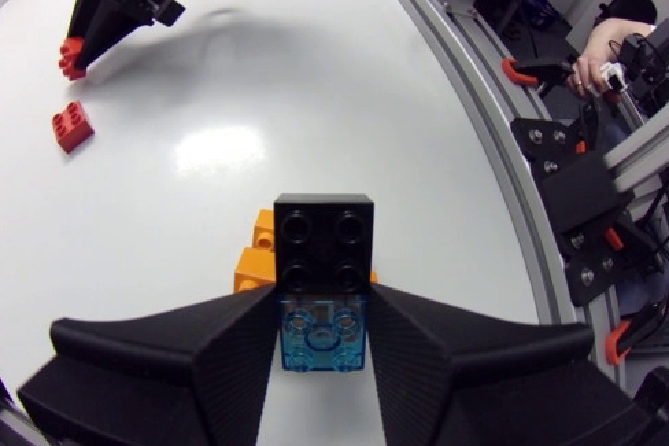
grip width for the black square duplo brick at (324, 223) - 3 centimetres
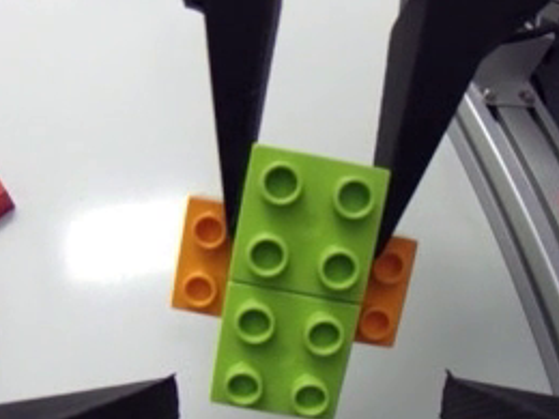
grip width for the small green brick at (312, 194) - 3 centimetres
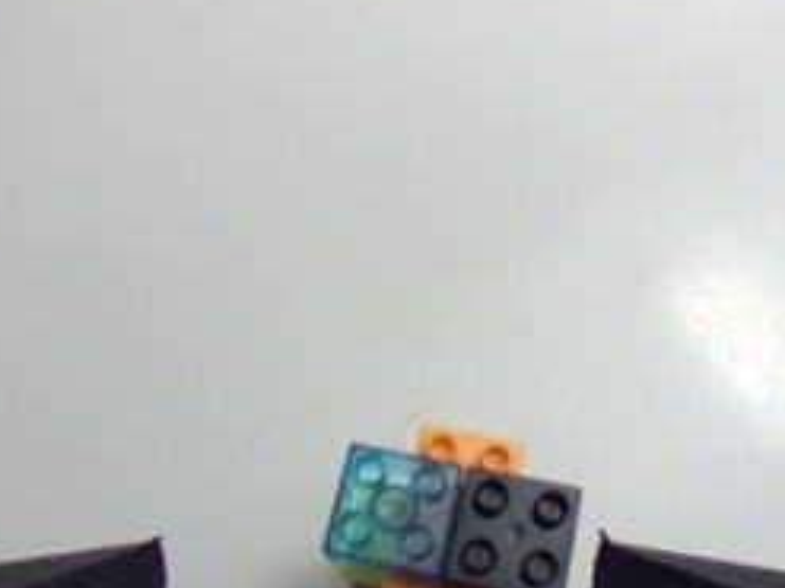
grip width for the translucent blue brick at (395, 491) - 3 centimetres
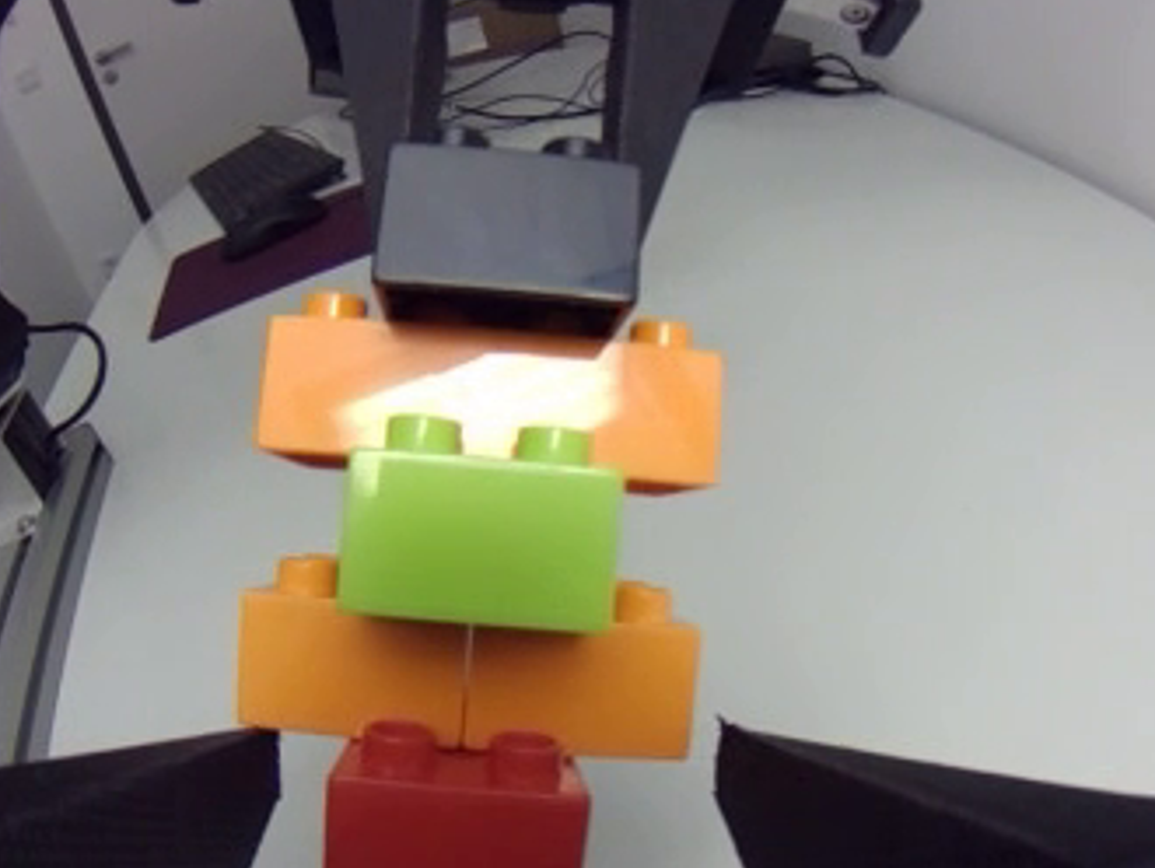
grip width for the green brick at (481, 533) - 2 centimetres
